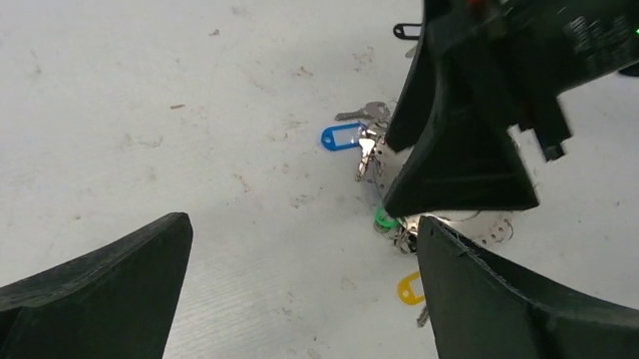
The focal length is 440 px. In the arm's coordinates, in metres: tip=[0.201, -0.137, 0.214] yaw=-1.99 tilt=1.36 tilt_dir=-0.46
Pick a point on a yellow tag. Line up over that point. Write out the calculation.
Yellow tag: pixel (409, 295)
Spot straight below the gripper: (264, 314)
Gap right in the picture ≈ 0.118 m
Gap up in the picture ≈ 0.018 m
Picture right, in the arm's axes = (cos(yaw), sin(yaw)) = (cos(-1.99), sin(-1.99)) = (-0.407, -0.913)
Picture up, in the arm's axes = (-sin(yaw), cos(yaw)) = (0.913, -0.407)
Move = gap right · picture right + gap up · picture up = 0.118 · (-0.407, -0.913) + 0.018 · (0.913, -0.407) = (-0.032, -0.115) m
Goal = tip + move = (0.201, -0.137) + (-0.032, -0.115) = (0.169, -0.252) m
Distance to move = √((-0.032)² + (-0.115)²) = 0.119 m
Lined up before the move (within 0.02 m)? 0.119 ≥ 0.02, so no
